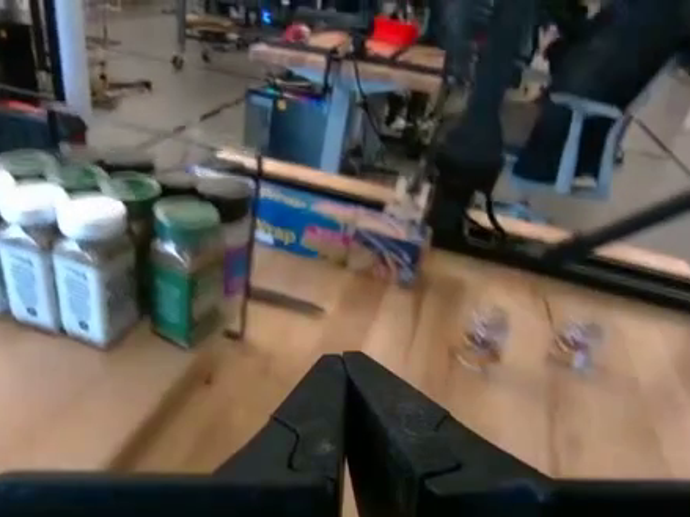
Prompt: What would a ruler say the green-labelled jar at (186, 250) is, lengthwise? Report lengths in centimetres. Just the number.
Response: 11.1

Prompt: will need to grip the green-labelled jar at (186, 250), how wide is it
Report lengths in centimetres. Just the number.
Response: 5.1

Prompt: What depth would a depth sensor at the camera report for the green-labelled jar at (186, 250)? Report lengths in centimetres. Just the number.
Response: 35.2

